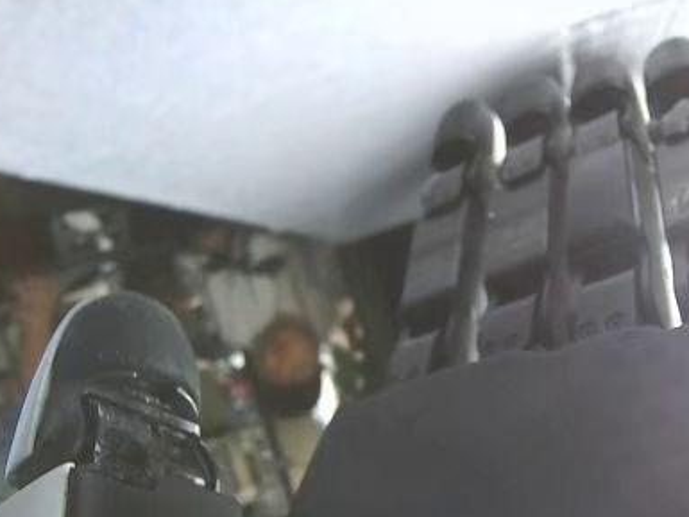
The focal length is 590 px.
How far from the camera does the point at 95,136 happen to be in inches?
13.97

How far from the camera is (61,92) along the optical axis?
11.94 inches

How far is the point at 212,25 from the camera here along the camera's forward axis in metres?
0.284

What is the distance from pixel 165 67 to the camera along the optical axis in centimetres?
30.6

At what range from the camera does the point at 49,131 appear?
0.336 metres

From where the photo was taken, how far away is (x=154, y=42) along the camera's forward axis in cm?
28.5

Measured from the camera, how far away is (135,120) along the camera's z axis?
13.80 inches

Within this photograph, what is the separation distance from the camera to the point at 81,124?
1.113ft

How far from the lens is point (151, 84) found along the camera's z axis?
12.55 inches
